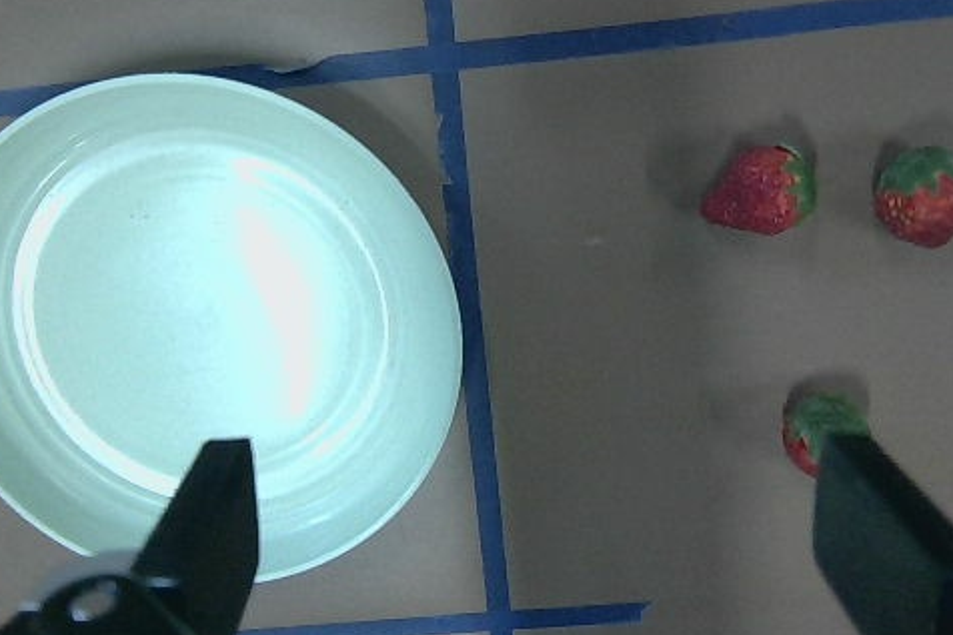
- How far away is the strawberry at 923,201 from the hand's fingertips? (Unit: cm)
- 21.7 centimeters.
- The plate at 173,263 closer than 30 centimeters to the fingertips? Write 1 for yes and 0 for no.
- 1
